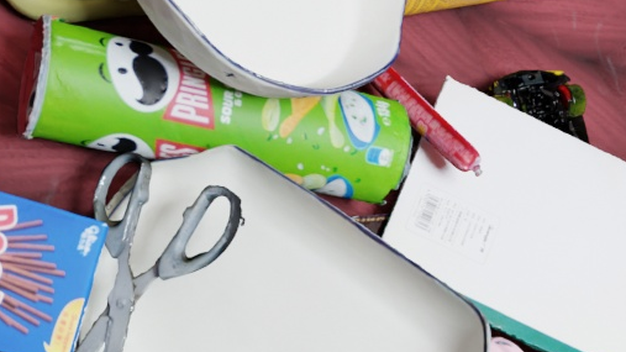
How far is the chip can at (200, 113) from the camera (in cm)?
69.2
